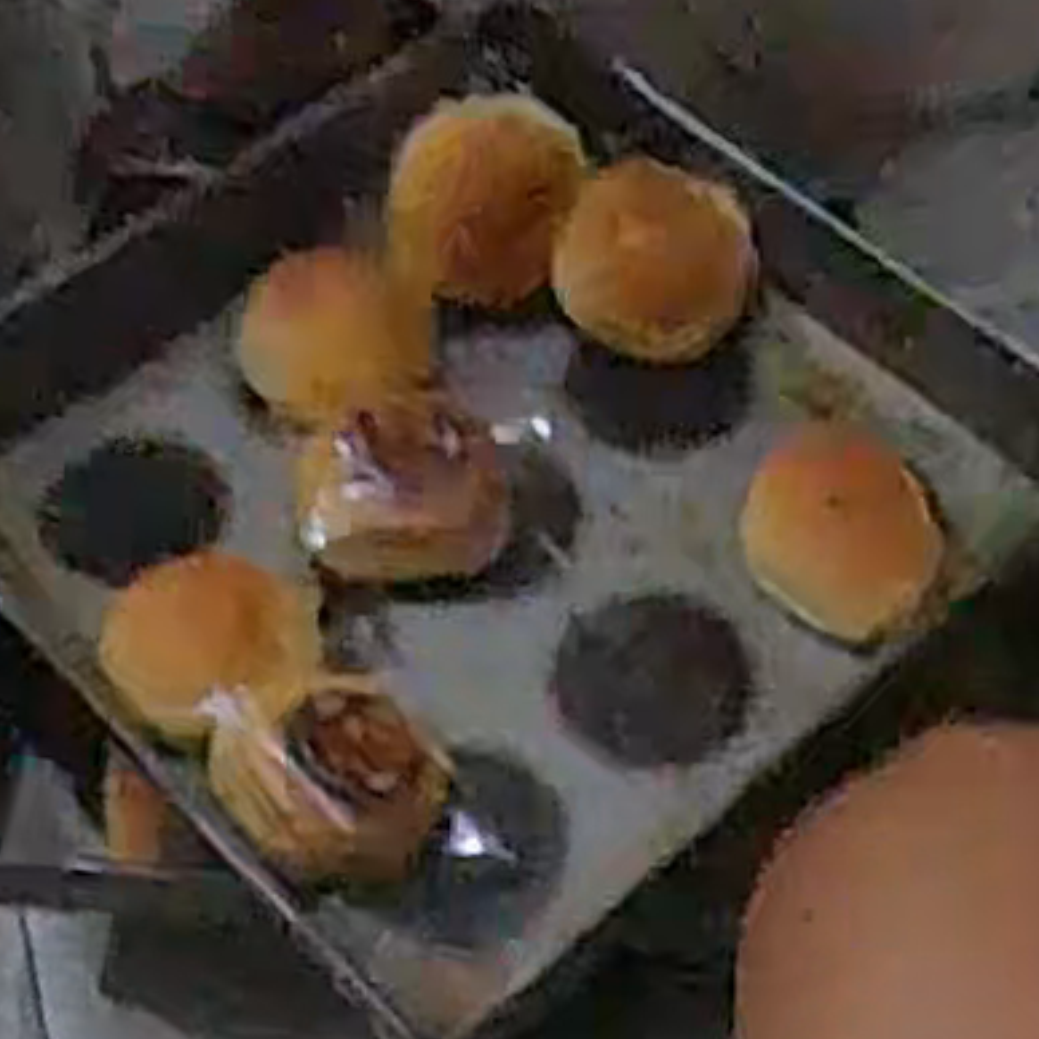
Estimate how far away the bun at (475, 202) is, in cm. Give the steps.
Endpoints: (487, 92), (487, 311)
Real span ≈ 11.0 cm
Span in pixels = 311 - 92 = 219 px
Focal length ≈ 1940 px
Depth = focal length · real span / span in pixels = 1940 · 11.0 / 219 = 97.4 cm
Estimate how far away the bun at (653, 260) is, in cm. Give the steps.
Endpoints: (549, 263), (758, 262)
Real span ≈ 10.3 cm
Span in pixels = √((758 - 549)² + (263 - 262)²) = 209 px
Depth = focal length · real span / span in pixels = 1940 · 10.3 / 209 = 95.6 cm
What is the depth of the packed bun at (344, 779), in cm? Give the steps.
Endpoints: (206, 776), (454, 776)
Real span ≈ 10.3 cm
Span in pixels = 454 - 206 = 248 px
Depth = focal length · real span / span in pixels = 1940 · 10.3 / 248 = 80.6 cm
